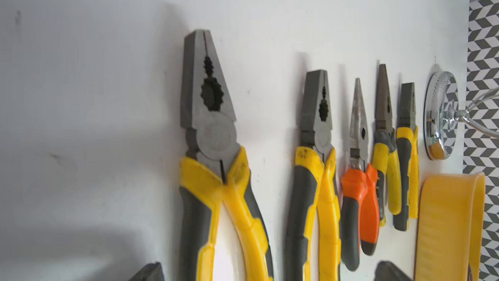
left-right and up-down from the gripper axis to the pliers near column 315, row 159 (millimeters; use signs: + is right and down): (+40, -6)
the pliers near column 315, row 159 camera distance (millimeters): 156
